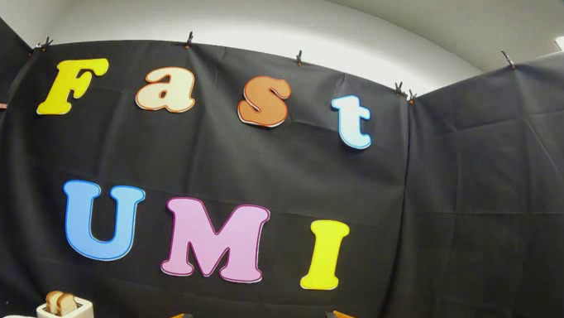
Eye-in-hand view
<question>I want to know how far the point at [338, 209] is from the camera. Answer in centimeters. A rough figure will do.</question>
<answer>102</answer>
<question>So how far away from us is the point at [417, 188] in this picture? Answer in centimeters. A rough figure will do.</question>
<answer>110</answer>
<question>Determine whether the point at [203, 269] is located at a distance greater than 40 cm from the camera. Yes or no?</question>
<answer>Yes</answer>
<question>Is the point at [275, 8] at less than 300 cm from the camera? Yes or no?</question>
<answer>Yes</answer>
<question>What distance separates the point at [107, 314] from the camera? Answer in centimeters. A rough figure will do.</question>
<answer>64</answer>
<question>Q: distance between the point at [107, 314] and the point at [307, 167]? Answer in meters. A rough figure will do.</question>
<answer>1.01</answer>
